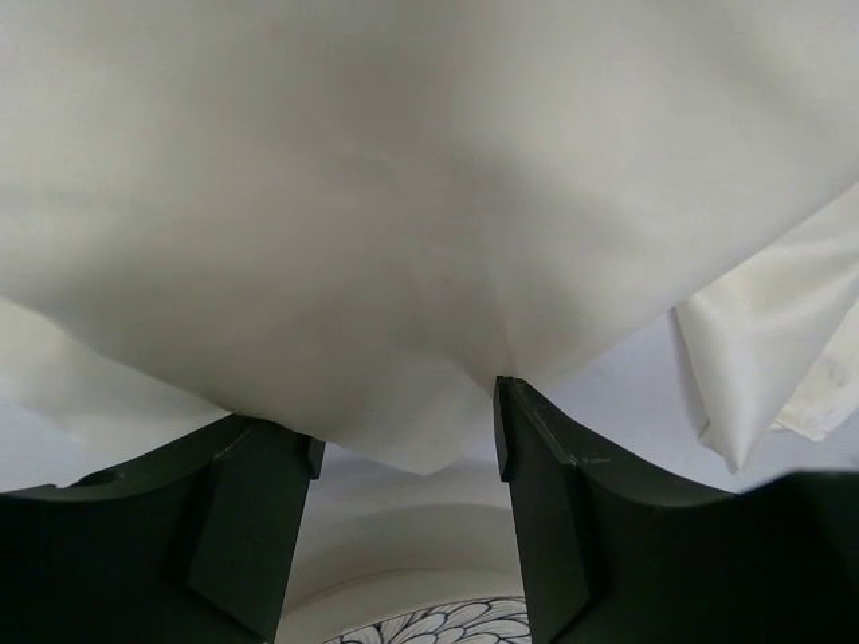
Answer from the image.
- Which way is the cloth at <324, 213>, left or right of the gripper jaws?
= left
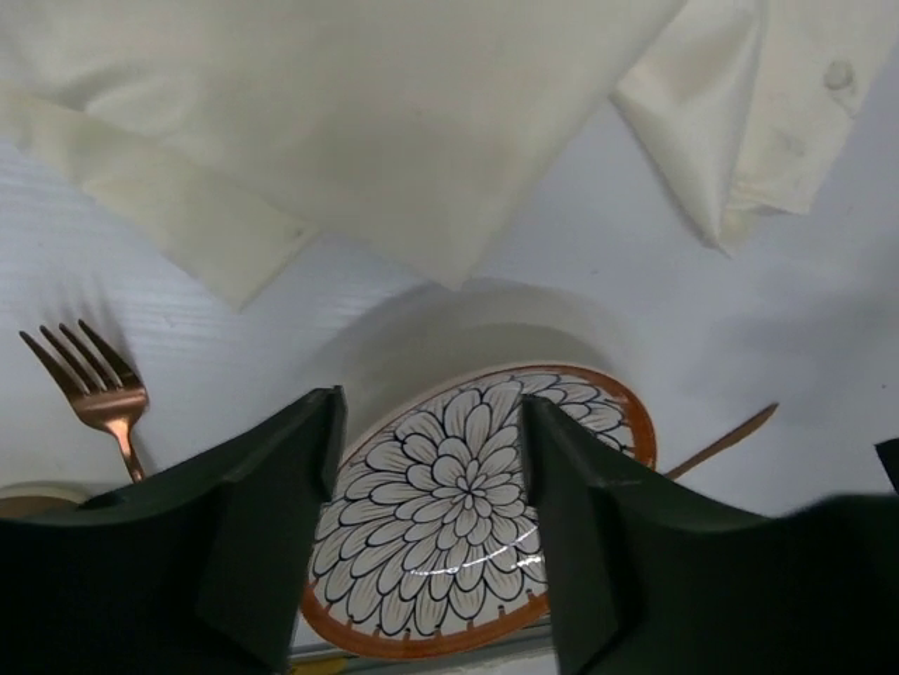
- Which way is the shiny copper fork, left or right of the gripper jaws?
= left
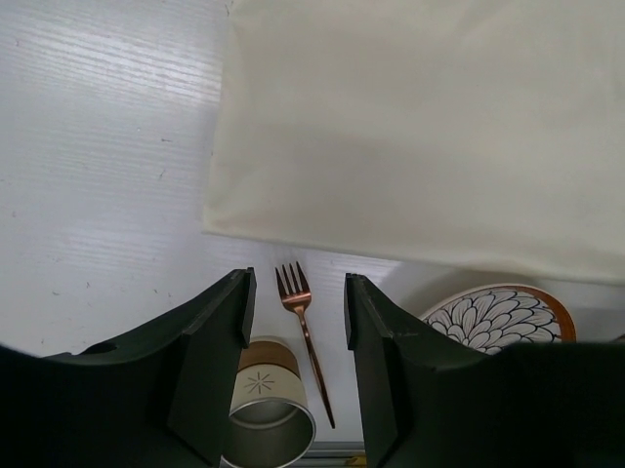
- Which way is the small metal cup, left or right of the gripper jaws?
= left
